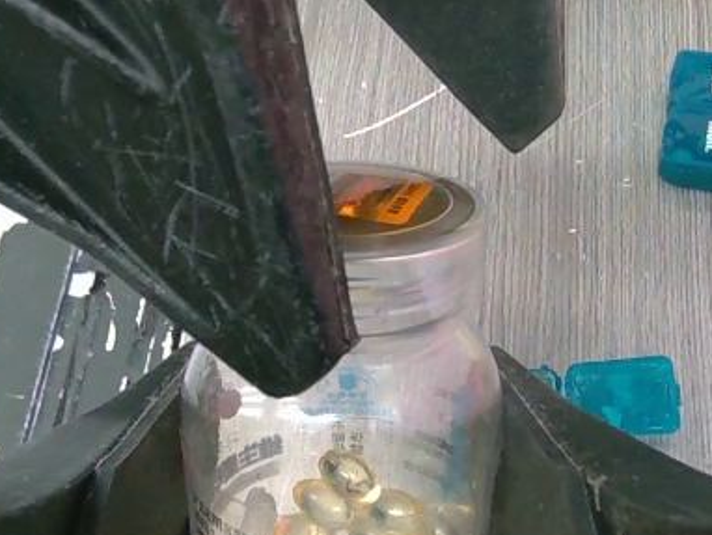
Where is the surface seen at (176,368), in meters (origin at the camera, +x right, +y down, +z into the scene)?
(-0.031, 0.017, 0.126)

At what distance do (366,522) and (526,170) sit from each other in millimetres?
263

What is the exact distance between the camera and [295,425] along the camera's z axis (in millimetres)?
97

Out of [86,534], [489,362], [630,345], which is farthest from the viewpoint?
[630,345]

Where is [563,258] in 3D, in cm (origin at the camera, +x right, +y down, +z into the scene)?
(9.1, -0.4, 31.9)

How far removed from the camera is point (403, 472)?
0.325 ft

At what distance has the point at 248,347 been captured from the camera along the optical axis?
8.0cm

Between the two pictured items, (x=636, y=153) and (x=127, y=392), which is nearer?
(x=127, y=392)

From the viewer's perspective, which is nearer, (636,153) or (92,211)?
(92,211)

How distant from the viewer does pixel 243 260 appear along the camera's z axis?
0.240 ft

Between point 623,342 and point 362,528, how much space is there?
231mm

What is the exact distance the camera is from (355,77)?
1.227ft

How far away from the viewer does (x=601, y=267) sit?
315 millimetres

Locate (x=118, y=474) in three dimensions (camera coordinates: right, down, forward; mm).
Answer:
(-28, 25, 87)

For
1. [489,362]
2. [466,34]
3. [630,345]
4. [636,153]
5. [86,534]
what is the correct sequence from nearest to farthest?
[86,534] < [489,362] < [466,34] < [630,345] < [636,153]

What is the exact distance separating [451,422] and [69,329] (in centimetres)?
28.9

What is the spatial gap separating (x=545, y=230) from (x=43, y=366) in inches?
9.45

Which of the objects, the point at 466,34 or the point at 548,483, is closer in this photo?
the point at 548,483

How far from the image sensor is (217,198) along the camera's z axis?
0.229 feet

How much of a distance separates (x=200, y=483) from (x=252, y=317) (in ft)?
0.133

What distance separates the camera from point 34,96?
0.074 meters

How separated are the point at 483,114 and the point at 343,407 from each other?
7.1 centimetres

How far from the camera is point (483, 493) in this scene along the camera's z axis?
110 millimetres
